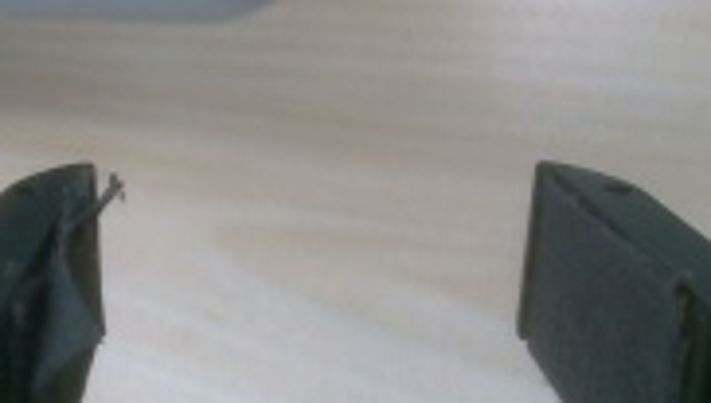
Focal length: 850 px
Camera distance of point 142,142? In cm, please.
22.1

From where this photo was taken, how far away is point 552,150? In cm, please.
19.4

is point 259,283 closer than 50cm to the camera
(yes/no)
Yes

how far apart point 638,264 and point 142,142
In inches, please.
6.4

